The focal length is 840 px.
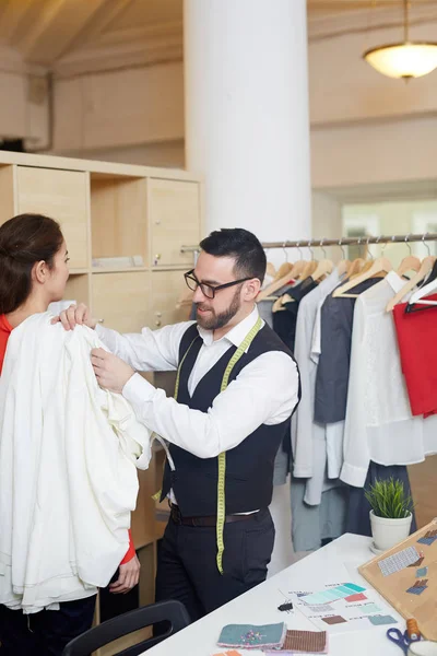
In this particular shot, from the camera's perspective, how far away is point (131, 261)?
3471 millimetres

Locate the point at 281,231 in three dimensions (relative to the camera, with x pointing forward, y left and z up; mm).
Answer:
(3725, -280, 431)

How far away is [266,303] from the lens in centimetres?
339

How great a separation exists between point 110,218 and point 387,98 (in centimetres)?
307

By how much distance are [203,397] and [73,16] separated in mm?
4616

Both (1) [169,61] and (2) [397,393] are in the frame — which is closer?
(2) [397,393]

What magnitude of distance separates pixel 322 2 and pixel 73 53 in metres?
2.49

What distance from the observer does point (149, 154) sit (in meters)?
7.30

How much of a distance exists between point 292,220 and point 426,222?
3.39 m

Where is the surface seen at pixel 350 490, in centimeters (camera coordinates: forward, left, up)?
(317, -50, -62)

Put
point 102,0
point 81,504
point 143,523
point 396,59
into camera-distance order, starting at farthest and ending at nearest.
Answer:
point 102,0, point 396,59, point 143,523, point 81,504

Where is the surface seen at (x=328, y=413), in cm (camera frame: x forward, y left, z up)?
(309, -41, -32)

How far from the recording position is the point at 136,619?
2055mm

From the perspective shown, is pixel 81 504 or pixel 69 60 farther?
pixel 69 60

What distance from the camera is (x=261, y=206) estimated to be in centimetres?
371

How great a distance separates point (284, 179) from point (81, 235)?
3.37 ft

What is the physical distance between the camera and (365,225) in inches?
281

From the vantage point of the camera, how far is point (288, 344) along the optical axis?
333cm

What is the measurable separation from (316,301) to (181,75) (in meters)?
4.22

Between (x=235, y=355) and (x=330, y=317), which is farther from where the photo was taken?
(x=330, y=317)

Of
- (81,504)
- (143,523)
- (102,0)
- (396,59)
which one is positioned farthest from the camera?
(102,0)

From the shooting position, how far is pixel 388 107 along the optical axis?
5.91 metres

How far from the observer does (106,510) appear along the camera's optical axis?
2.12 metres
